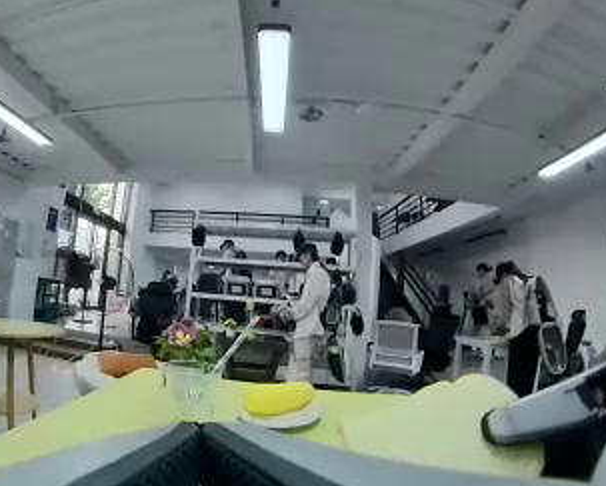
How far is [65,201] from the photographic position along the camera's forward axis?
3710 mm

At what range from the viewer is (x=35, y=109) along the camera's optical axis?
2.238 metres

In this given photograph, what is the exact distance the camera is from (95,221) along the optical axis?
12.999ft

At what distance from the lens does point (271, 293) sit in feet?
11.116

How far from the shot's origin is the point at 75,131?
2.590 metres

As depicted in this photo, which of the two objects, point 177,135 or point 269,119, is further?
point 177,135

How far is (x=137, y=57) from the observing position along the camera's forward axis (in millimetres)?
2030

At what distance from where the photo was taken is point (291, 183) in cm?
407.4

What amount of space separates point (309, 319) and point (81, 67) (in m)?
2.997

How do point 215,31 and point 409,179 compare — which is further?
point 409,179

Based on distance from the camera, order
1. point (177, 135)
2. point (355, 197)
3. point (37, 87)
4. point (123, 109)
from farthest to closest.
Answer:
point (355, 197)
point (177, 135)
point (123, 109)
point (37, 87)

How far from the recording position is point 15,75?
1614 mm

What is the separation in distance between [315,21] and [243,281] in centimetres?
256.1

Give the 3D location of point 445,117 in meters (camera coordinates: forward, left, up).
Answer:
(2.916, -1.404, 1.195)

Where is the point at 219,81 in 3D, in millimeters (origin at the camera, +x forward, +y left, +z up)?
(2473, 658, 1455)

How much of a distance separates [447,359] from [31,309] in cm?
580.5

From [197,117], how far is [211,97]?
422 millimetres

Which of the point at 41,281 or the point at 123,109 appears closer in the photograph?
the point at 123,109

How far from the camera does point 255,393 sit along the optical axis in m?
0.466

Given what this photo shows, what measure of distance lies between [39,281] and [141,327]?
7.326 ft

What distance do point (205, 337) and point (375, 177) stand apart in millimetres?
4002

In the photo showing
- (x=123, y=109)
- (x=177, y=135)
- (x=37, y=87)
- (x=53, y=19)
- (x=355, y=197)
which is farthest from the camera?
(x=355, y=197)

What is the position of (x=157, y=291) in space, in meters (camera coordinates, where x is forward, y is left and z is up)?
(3.380, 1.774, -0.586)
